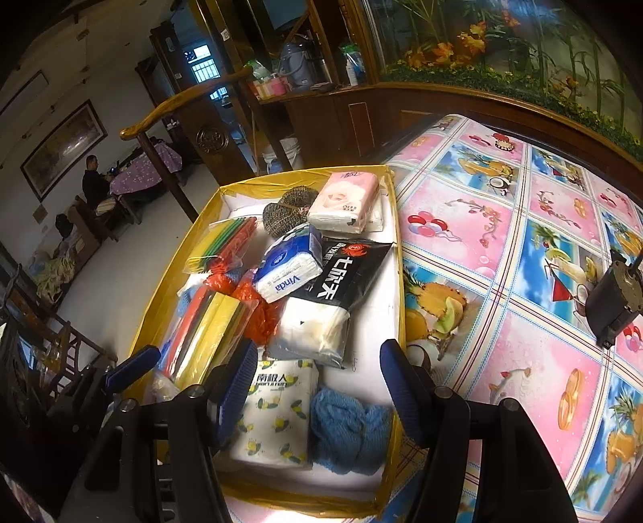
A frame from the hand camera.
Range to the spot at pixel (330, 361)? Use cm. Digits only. 15.6
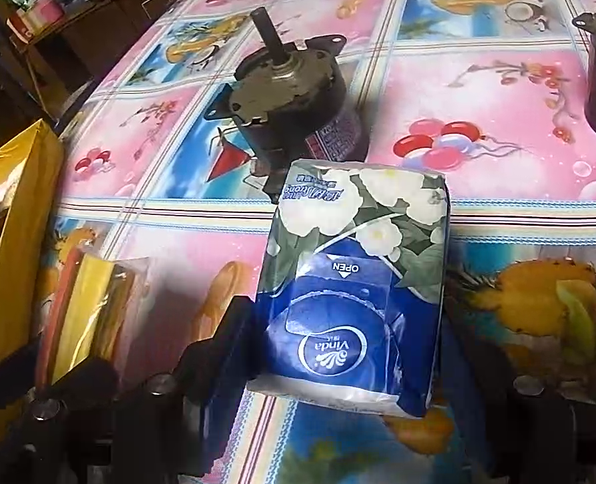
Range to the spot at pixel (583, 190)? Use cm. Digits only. 15.2
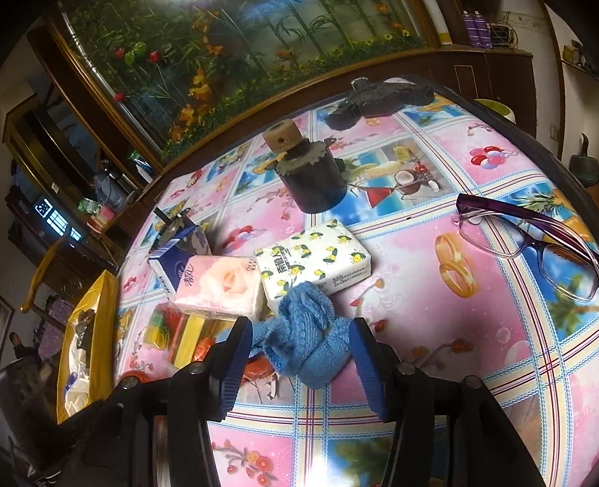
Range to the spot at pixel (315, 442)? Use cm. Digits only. 10.6
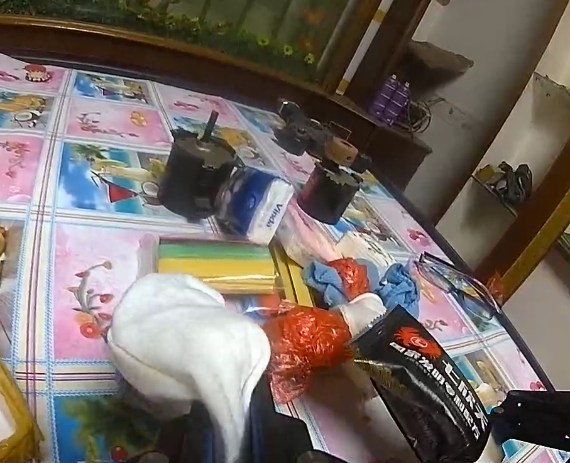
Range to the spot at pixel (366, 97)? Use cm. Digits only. 173.4
